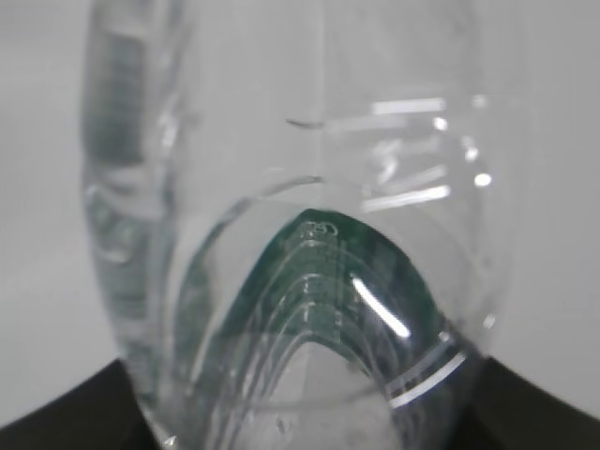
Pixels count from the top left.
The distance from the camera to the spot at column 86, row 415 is 66 mm.
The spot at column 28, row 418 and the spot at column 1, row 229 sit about 192 mm from each other.
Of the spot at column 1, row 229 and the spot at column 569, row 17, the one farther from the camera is the spot at column 569, row 17.
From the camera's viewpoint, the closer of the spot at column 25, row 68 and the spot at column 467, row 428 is the spot at column 467, row 428.
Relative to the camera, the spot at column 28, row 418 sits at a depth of 65 mm.
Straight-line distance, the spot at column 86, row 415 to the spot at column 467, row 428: 55 mm.
